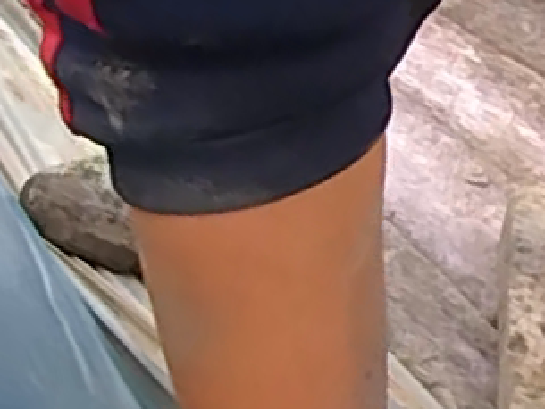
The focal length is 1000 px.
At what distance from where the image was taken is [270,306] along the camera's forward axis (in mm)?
274

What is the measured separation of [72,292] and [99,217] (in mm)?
79

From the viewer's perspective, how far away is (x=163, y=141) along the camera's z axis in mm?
239

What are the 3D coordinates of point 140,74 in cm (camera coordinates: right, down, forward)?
(-3.0, -3.0, 22.9)

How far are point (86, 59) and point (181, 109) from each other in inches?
1.08

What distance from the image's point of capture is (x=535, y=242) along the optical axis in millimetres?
611

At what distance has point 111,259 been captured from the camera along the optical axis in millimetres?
566

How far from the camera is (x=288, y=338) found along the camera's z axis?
27.9cm

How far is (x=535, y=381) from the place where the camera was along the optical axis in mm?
514

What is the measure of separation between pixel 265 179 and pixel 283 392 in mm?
69

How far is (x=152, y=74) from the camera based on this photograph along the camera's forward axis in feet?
0.746

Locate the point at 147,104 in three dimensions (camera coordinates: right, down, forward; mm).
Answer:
(-29, -23, 233)

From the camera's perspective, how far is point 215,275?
0.266 m

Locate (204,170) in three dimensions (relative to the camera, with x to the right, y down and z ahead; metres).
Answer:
(-0.017, -0.008, 0.245)

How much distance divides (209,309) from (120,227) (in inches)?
11.51

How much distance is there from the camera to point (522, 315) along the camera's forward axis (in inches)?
21.82
